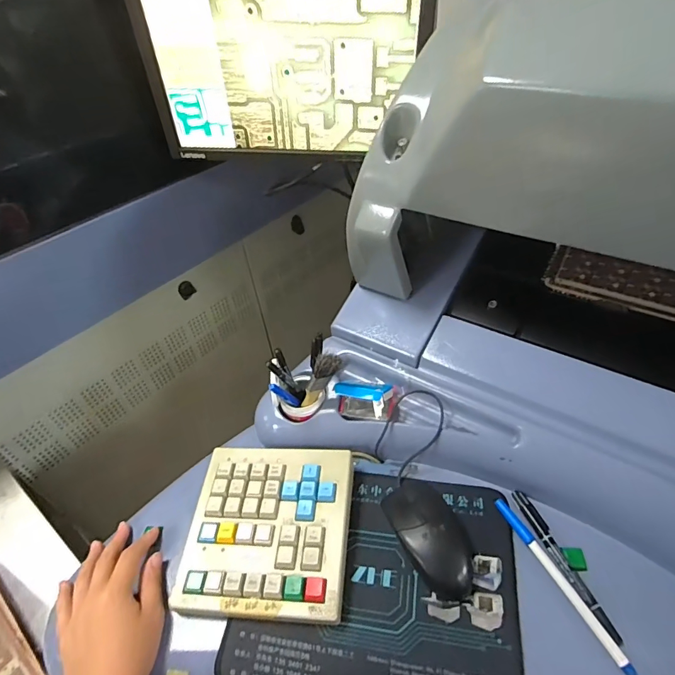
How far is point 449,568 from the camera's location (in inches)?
15.35

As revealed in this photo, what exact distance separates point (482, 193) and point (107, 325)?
26.56 inches

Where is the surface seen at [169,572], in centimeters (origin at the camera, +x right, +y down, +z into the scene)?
(-17.0, 23.7, 43.5)

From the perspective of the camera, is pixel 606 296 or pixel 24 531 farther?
pixel 24 531

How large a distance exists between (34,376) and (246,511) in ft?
1.70

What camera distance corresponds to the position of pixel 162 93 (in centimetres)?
61.5

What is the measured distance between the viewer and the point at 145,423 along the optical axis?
0.94 m

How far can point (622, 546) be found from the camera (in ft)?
1.32

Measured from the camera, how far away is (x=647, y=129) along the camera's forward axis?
0.40m

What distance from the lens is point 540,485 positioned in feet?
1.43

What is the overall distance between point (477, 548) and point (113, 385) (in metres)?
0.73

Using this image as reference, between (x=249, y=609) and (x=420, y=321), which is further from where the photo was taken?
(x=420, y=321)

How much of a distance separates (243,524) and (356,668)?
0.16 m

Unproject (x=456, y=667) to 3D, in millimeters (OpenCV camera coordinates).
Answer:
(98, 273, 349)

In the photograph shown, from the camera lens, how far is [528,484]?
440 millimetres

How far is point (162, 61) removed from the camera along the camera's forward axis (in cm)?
58.3

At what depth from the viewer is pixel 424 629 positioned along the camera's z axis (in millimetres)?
369

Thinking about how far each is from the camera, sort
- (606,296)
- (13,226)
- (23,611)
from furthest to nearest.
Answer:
(13,226) > (23,611) > (606,296)

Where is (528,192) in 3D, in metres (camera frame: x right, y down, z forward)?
(0.250, -0.189, 0.555)

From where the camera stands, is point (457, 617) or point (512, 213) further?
point (512, 213)

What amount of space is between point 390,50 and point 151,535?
24.94 inches

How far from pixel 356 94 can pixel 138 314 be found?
55.7 cm

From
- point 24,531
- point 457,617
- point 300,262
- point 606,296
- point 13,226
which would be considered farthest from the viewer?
point 300,262
